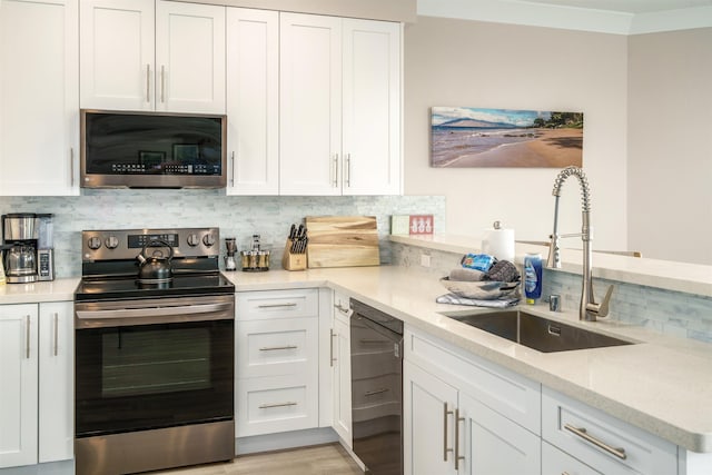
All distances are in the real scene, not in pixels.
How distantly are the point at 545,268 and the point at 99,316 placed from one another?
1869 millimetres

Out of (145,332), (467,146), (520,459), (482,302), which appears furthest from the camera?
(467,146)

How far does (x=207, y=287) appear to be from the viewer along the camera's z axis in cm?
306

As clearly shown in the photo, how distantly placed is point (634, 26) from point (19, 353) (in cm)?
430

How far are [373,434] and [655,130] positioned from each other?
314 cm

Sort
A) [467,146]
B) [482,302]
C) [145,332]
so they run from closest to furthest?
1. [482,302]
2. [145,332]
3. [467,146]

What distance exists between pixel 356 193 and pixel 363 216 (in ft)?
1.16

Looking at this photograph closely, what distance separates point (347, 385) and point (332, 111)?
1435 millimetres

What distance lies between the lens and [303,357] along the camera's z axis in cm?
330

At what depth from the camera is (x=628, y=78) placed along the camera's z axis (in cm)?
471

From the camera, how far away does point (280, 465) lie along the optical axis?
3.17 metres

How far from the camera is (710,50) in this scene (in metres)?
4.45

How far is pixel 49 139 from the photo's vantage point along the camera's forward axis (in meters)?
3.10

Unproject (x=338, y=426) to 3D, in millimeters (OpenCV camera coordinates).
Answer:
(-83, 911, 3234)

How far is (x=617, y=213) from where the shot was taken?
4734 mm

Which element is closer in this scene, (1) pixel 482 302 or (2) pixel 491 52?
(1) pixel 482 302

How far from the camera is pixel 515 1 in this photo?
173 inches

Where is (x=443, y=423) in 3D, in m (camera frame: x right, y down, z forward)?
(0.28, 0.59, 2.12)

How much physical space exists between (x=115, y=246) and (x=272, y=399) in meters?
1.14

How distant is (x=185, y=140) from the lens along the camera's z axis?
326 centimetres

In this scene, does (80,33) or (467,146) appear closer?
(80,33)

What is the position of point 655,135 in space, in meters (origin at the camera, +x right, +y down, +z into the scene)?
(2.07, -0.71, 4.62)

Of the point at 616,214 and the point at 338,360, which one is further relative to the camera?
the point at 616,214
